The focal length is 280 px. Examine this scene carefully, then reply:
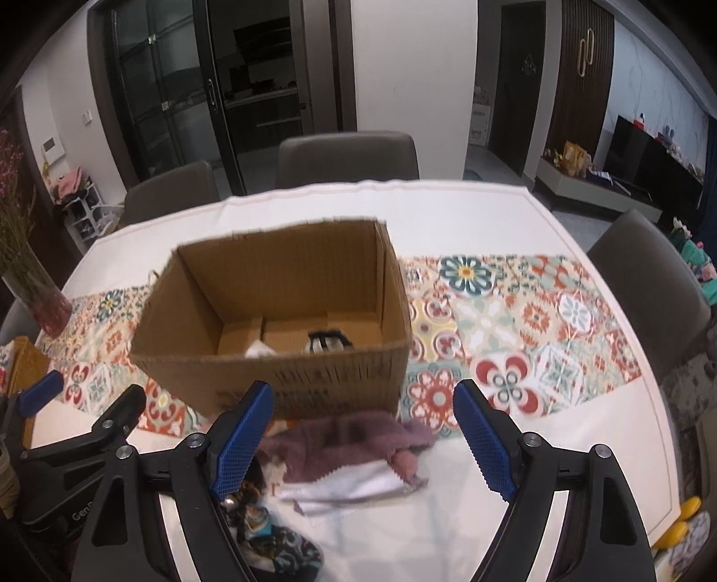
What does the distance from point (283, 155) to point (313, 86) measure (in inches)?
38.51

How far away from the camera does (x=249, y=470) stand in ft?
0.812

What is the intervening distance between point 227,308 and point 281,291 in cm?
8.7

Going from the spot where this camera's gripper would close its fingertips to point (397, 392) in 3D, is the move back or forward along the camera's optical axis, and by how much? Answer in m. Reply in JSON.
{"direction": "forward", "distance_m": 0.105}

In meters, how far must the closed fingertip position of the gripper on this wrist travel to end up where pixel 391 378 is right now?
0.081

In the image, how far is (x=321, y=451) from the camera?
0.255 m

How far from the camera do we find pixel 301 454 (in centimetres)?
24.7

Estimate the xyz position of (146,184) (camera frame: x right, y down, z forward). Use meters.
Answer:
(-0.666, -0.384, 0.592)

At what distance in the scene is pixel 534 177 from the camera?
2.114 m

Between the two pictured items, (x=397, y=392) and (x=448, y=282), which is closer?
(x=397, y=392)

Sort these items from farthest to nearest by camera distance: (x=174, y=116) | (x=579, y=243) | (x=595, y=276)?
(x=579, y=243) → (x=174, y=116) → (x=595, y=276)

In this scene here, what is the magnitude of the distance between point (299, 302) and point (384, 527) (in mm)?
284

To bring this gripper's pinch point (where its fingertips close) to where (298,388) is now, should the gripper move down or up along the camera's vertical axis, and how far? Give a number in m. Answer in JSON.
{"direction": "down", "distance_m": 0.027}

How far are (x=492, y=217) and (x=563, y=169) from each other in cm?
208.2

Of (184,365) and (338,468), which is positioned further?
(338,468)

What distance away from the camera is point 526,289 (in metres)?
0.402

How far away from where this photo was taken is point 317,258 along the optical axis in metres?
0.296

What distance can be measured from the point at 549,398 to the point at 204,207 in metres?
0.863

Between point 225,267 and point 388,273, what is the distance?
188 millimetres

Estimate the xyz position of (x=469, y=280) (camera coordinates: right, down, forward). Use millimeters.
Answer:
(171, -46, 418)

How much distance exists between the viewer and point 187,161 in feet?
4.417

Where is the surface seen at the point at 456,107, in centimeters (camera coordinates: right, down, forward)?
(48.1, -103.3, 108.4)

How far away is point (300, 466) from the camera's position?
0.244 m

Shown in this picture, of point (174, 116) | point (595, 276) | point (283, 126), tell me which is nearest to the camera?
point (595, 276)

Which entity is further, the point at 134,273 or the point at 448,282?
the point at 134,273

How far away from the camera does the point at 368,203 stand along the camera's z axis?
0.577m

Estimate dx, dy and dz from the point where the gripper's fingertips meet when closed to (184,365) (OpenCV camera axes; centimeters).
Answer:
(-13.5, 0.7, 4.5)
